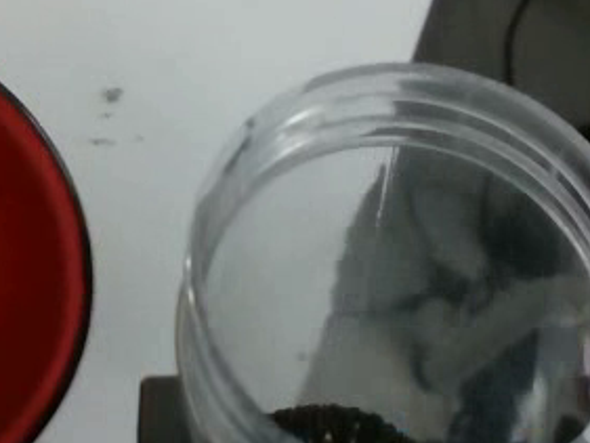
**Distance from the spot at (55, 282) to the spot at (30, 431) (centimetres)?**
Around 4.9 centimetres.

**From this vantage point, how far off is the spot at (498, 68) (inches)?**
The spot at (498, 68) sits about 51.2 inches away.

